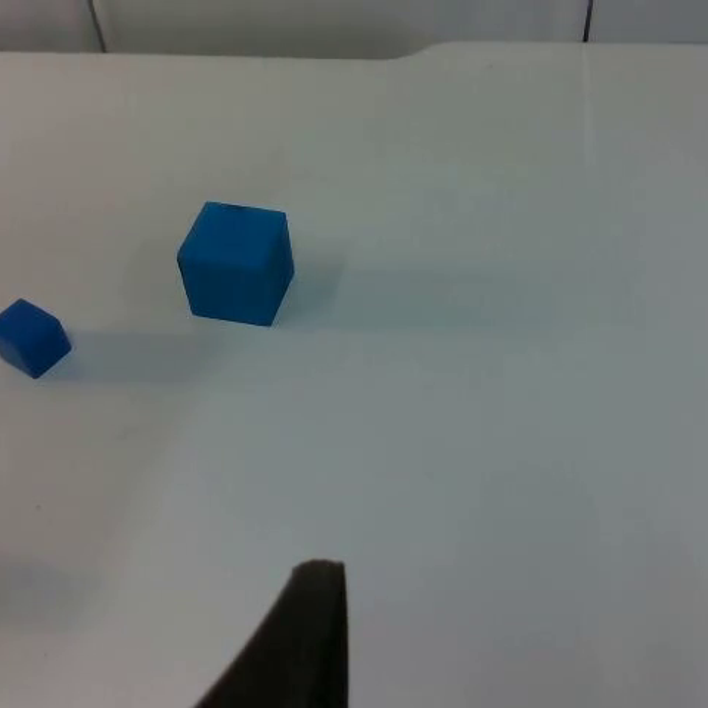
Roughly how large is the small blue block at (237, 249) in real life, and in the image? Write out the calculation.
True size ≈ 6.6 cm
Endpoints: (227, 318), (244, 206)
Size in the image = sqrt((244 - 227)^2 + (318 - 206)^2) = 113 px
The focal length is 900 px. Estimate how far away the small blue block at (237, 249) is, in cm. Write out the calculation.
Depth = focal length * true size / size in the image = 900 * 6.6 / 113 = 52.6 cm
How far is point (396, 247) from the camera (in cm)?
57.5
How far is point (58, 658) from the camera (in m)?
0.406
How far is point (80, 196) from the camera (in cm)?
61.6
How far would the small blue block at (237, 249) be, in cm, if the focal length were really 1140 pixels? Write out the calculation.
Depth = focal length * true size / size in the image = 1140 * 6.6 / 113 = 66.6 cm
